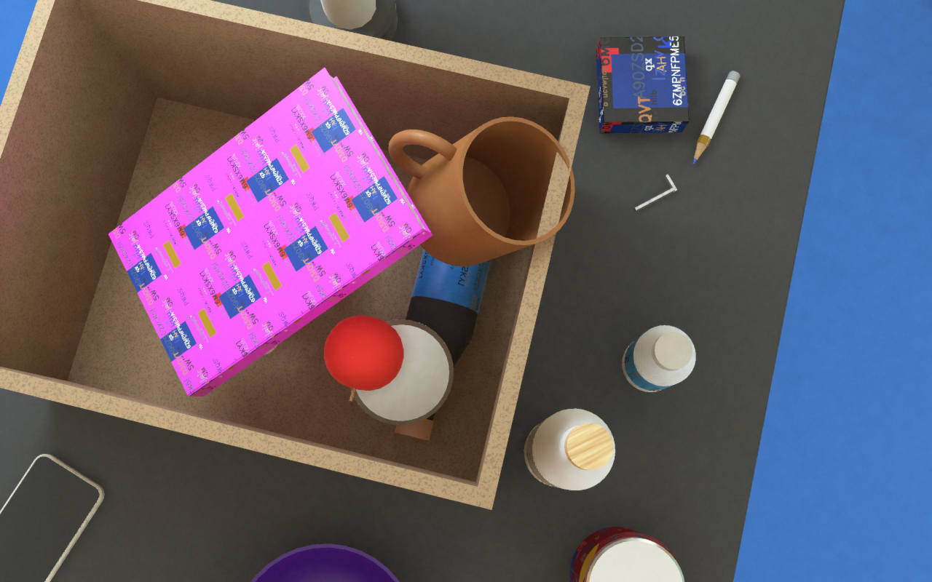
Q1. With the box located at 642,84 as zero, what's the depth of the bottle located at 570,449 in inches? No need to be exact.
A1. -10 inches.

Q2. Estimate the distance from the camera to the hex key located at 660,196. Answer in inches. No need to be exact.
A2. 35 inches.

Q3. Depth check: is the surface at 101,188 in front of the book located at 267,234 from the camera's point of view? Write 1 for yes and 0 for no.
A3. 0

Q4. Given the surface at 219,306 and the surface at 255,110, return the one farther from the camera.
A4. The surface at 255,110.

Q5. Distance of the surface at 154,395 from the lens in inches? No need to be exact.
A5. 34 inches.

